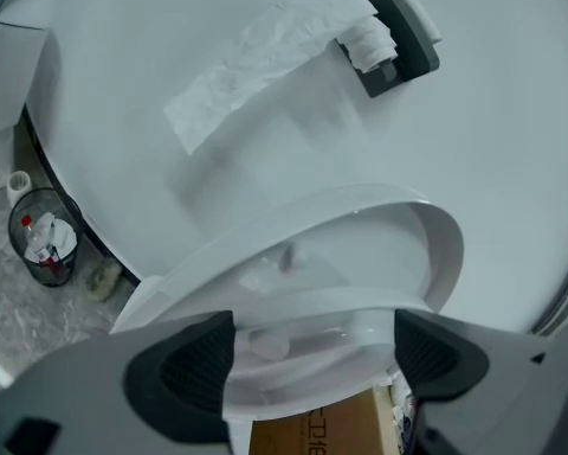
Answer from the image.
**closer to camera: the point at column 411, row 242 or the point at column 170, row 223?**
the point at column 411, row 242

**Guess how far the point at column 470, row 211 is from the lens.**
about 32.3 centimetres

**depth of the point at column 326, row 66**
about 24.4 centimetres

**Which is farther away in this picture, the point at column 238, row 171 or the point at column 285, row 120?**
the point at column 238, row 171

**Guess how far the point at column 407, row 95 is from the lens.**
about 24.0 centimetres

**Any idea how far the point at column 470, row 211 is from the point at column 411, row 242?**
about 37.3 centimetres

